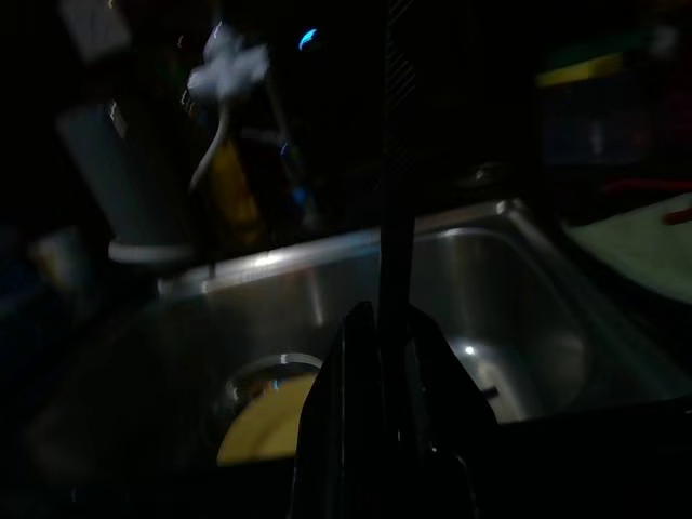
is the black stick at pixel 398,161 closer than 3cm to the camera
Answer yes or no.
No.
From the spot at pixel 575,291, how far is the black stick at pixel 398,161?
33.7cm.
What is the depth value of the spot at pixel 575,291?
35.2cm.
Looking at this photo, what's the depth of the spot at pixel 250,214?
67.7cm.
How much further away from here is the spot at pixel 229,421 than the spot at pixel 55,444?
12.7cm.
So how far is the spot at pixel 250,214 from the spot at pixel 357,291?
21.1cm.
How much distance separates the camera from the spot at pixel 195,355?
62.8cm.
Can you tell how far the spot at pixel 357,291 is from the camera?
60.4cm.
